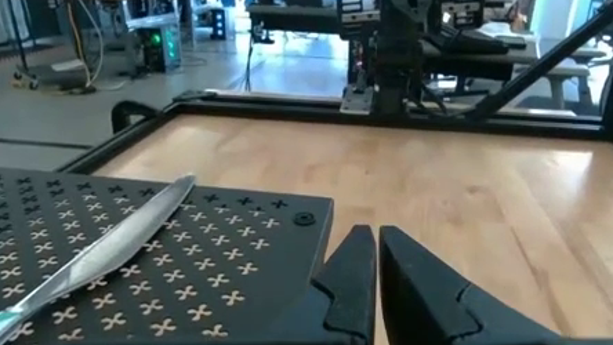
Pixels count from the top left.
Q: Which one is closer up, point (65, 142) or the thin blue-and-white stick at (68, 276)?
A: The thin blue-and-white stick at (68, 276).
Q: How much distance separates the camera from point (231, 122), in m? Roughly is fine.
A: I'd say 0.75 meters.
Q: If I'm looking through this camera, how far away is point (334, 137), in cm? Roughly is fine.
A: Close to 68 centimeters.
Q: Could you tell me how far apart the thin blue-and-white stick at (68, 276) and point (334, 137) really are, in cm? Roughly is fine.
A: Somewhere around 56 centimeters.
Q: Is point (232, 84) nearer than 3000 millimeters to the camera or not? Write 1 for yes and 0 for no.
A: 0
